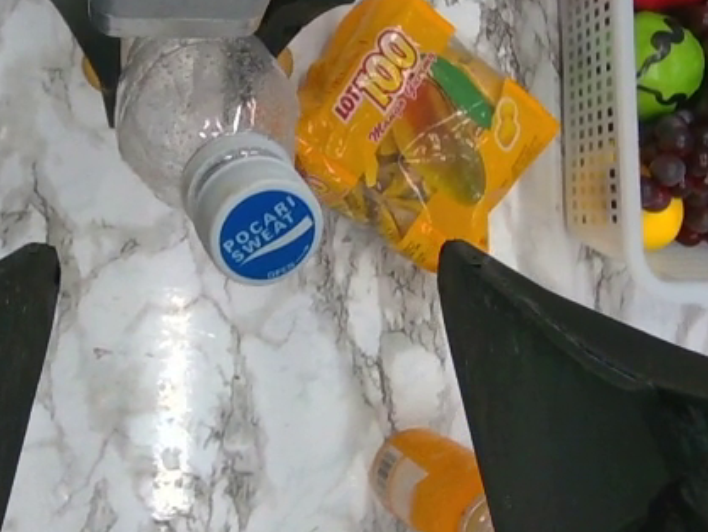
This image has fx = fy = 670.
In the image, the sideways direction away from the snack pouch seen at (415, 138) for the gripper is left.
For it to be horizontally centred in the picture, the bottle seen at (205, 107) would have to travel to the right.
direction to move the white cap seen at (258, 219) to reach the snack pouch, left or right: right
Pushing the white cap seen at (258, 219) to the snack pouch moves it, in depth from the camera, farther
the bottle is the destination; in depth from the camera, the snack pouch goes closer
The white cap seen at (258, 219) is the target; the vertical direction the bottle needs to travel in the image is down.
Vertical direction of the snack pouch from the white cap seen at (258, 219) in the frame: up
